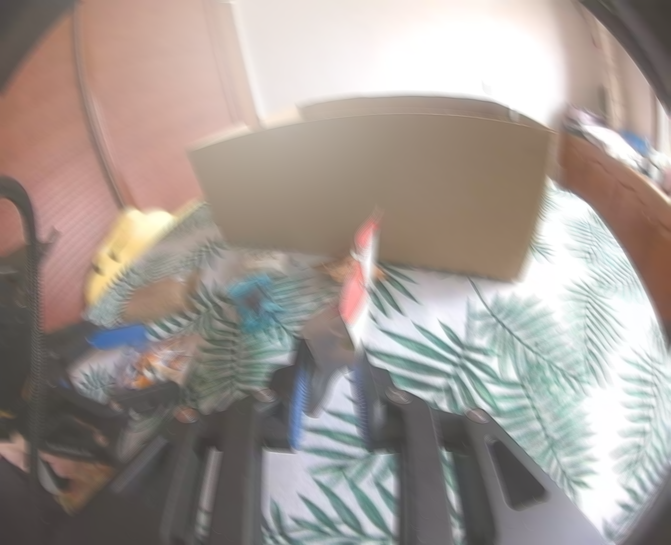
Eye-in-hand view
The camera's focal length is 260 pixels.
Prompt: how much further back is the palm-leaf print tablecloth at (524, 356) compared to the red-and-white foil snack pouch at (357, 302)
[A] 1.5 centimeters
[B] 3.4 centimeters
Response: [B] 3.4 centimeters

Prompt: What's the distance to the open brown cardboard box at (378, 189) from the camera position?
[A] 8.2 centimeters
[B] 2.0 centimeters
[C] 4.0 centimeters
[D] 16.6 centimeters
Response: [D] 16.6 centimeters

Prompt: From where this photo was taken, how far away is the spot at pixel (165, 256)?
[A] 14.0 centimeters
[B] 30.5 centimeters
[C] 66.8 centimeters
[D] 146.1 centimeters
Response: [B] 30.5 centimeters

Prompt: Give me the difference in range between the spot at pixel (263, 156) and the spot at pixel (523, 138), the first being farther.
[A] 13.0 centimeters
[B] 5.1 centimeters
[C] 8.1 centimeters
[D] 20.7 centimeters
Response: [C] 8.1 centimeters

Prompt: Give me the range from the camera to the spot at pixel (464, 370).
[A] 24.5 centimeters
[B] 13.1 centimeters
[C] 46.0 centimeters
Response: [B] 13.1 centimeters

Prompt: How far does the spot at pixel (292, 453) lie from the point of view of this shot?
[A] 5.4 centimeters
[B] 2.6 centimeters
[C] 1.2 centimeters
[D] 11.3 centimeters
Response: [D] 11.3 centimeters

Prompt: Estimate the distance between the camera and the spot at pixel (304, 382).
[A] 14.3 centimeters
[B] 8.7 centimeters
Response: [B] 8.7 centimeters

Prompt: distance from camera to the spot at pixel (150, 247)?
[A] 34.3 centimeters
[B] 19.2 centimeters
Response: [A] 34.3 centimeters

